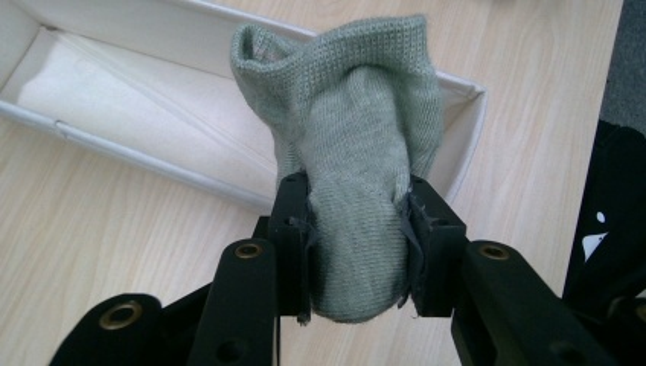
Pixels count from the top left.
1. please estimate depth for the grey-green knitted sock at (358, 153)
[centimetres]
Close to 9.4 cm.
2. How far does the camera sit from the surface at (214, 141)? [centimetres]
28.6 cm.
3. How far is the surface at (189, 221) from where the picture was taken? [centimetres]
28.0 cm, roughly.
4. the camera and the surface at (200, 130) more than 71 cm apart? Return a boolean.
false
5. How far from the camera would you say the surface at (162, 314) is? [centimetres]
Roughly 6.1 cm.
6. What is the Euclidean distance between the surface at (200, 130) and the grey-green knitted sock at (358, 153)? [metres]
I get 0.230 m.
